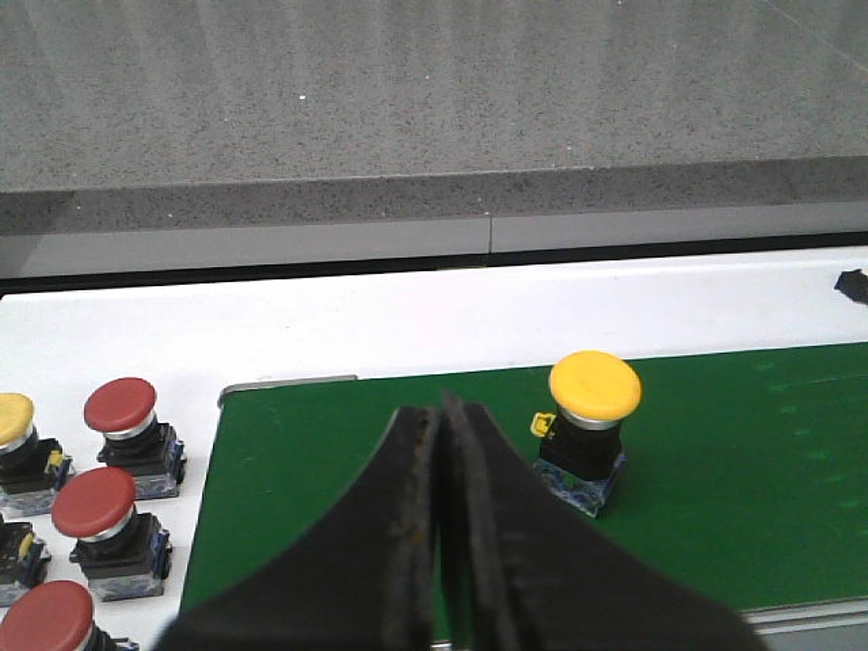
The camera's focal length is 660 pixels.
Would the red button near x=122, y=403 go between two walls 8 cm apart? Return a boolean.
True
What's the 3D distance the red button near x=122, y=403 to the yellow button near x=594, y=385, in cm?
Approx. 25.3 cm
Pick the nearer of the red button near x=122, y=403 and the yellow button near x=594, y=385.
The yellow button
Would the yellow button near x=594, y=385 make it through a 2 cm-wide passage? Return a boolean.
False
